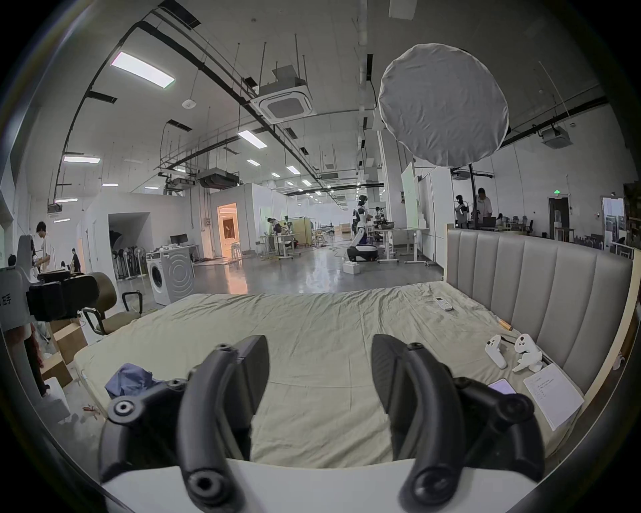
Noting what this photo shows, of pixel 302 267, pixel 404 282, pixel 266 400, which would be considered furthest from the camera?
pixel 302 267

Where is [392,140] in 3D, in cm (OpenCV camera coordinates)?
(244.7, -397.7, 538.0)

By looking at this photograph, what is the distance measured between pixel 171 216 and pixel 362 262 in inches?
290.01

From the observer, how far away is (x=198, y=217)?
6665mm

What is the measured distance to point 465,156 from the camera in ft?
2.88

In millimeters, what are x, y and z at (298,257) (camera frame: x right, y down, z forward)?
(-710, 8, 5974)

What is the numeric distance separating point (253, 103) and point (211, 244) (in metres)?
6.32

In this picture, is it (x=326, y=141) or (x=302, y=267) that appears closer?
(x=302, y=267)

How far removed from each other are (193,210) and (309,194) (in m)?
5.05

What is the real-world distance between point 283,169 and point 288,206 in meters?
1.74

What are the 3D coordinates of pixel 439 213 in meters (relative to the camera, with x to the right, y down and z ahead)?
(2.050, -0.737, 2.796)

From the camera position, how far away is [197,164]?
6.20 meters

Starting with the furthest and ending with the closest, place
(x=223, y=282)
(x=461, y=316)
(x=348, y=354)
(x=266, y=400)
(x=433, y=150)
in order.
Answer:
(x=223, y=282) → (x=433, y=150) → (x=461, y=316) → (x=348, y=354) → (x=266, y=400)

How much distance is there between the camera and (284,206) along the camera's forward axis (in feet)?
25.43

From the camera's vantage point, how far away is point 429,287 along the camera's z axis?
3.447 ft

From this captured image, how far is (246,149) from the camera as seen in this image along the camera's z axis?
6.66 meters

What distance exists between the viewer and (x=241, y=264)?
5.75 m

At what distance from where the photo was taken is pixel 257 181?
766.8cm

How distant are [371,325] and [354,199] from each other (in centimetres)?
738.3

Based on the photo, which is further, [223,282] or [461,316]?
[223,282]

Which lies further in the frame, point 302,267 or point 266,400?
point 302,267

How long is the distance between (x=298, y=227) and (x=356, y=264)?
4552mm

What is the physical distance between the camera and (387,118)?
3.301ft
